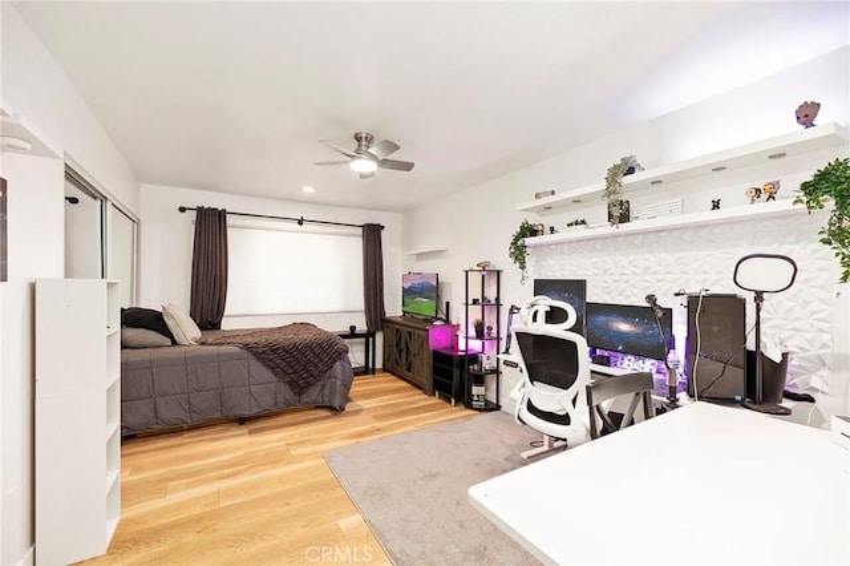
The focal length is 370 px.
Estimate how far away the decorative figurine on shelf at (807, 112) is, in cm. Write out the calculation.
Endpoints: (807, 101), (807, 128)
Actual size ≈ 13.4 cm
Size in pixels = 128 - 101 = 27 px
Depth = focal length · actual size / size in pixels = 370 · 13.4 / 27 = 183.6 cm
